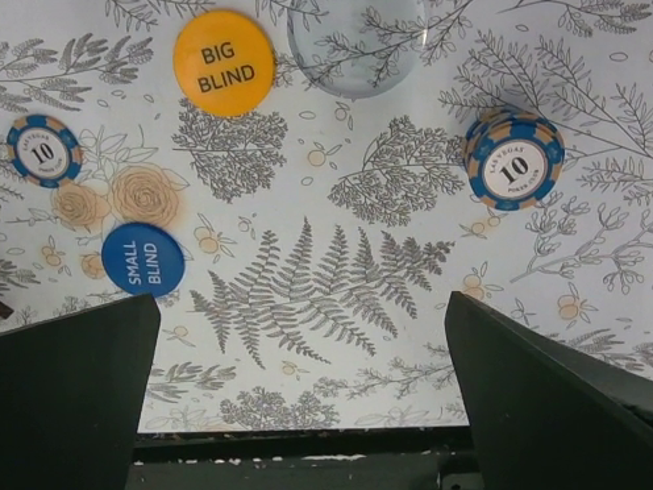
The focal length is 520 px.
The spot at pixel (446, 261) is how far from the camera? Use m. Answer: 0.29 metres
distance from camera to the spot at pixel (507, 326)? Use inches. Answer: 4 inches
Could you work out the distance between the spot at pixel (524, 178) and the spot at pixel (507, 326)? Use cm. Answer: 14 centimetres
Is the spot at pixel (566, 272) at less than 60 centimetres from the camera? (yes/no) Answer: yes
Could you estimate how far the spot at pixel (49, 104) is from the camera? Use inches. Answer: 10 inches
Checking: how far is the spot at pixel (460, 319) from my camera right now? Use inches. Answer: 5 inches
